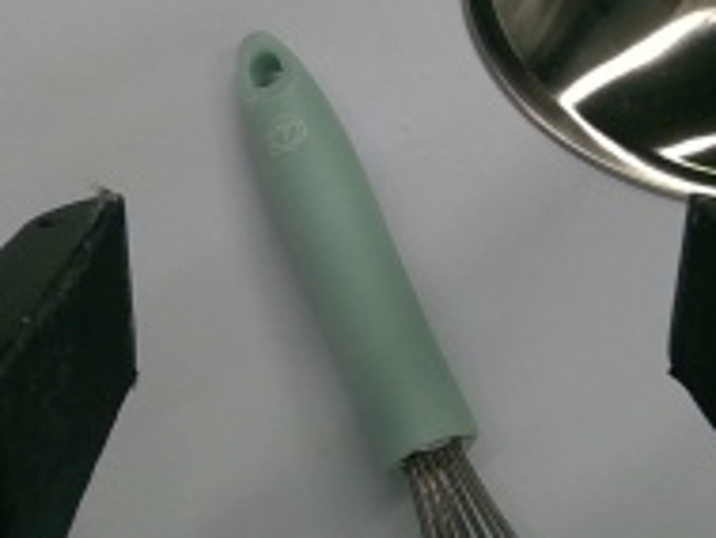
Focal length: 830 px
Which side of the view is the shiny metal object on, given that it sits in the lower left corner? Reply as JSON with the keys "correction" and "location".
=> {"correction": "The shiny metal object is not in the lower left corner.", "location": "upper right corner"}
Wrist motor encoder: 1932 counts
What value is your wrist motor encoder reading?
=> My wrist motor encoder reads 1932 counts.
From where this photo was taken, how far away is point (225, 225)?
=> 215 millimeters
How far from the mint-green handle at (342, 255) is point (501, 73)?
=> 87 millimeters
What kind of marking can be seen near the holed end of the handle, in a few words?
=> A small, pale logo
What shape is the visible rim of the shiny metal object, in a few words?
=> Curved, like part of a circle
